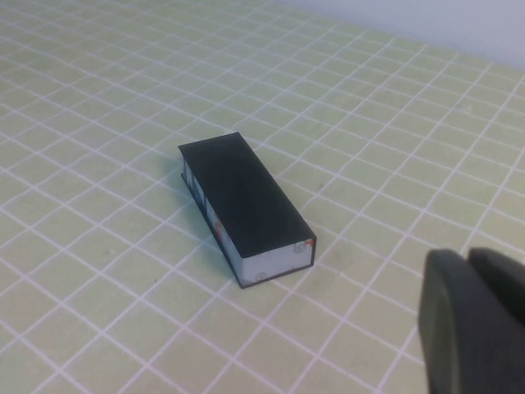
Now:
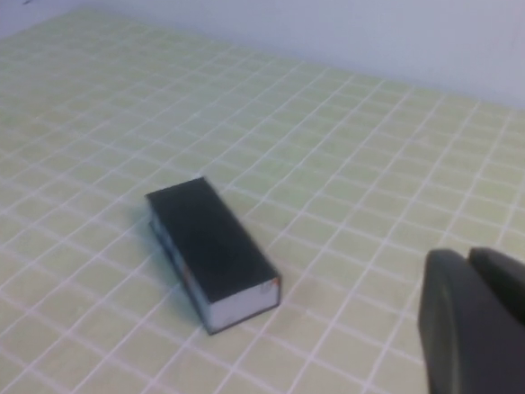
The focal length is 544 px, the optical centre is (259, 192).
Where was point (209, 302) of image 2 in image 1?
[241, 256]
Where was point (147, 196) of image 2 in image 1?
[180, 148]
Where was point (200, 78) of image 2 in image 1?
[235, 33]
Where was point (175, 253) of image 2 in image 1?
[210, 205]
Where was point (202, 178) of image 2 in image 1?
[236, 134]
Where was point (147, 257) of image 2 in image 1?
[179, 208]
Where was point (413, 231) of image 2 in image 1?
[453, 201]
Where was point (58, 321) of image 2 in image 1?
[90, 264]
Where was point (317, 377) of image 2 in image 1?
[350, 338]
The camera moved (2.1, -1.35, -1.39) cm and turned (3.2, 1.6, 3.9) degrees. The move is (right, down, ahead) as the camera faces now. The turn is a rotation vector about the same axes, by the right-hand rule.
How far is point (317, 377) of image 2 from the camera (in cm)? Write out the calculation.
In image 1: (350, 338)
Lens distortion: small
With the camera's turn undone = (350, 338) rotated by (-3.2, -1.6, -3.9) degrees = (347, 364)
Disparity in x = 347 - 317 = 30 px
Pixels from centre = 347 - 259 = 88 px
Depth = (focal length · move right - pixels from centre · move ahead) / disparity = (544 · 2.1 - 88 · (-1.39)) / 30 = (1142.4 - (-122.32)) / 30 = 1264.72 / 30 = 42.2 cm
